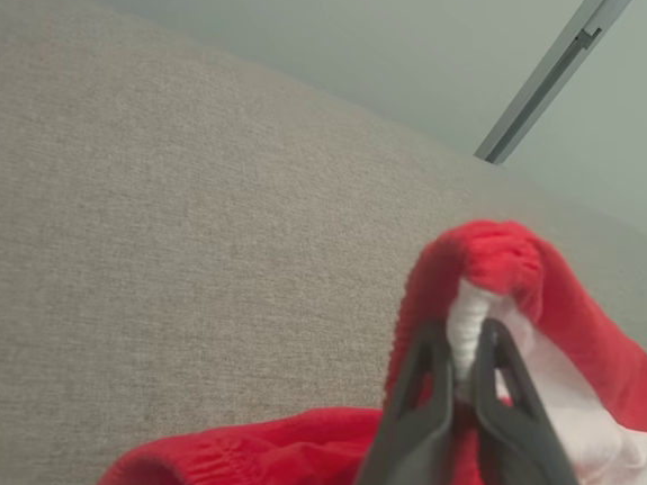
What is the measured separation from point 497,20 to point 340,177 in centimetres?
52.1

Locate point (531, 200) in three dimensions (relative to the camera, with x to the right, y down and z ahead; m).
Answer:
(0.195, -0.042, 0.504)

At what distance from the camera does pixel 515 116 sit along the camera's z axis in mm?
855

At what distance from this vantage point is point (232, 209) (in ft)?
0.933

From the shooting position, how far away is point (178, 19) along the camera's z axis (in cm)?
70.5

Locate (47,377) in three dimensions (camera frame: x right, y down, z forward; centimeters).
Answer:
(-8.2, 4.2, 19.1)

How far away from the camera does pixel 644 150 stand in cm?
91.7

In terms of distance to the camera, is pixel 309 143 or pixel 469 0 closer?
pixel 309 143

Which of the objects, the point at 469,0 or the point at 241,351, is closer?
the point at 241,351

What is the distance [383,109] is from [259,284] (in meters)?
0.609

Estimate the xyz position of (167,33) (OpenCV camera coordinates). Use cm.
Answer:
(-9.9, -13.7, 41.4)

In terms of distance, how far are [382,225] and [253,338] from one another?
0.419 ft

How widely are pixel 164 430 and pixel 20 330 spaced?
5.4 cm

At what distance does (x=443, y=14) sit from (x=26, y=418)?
695 millimetres

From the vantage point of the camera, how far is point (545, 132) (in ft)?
2.874

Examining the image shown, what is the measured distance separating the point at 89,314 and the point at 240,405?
5.9 centimetres

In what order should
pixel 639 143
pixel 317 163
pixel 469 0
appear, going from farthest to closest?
pixel 639 143
pixel 469 0
pixel 317 163

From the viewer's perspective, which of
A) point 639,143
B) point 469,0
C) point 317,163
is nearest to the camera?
point 317,163

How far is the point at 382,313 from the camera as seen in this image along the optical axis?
275mm

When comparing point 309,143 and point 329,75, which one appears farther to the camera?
point 329,75

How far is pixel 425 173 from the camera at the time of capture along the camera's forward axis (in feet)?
1.396

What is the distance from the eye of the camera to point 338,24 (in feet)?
2.387

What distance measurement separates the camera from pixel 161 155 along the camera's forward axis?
29.2 cm
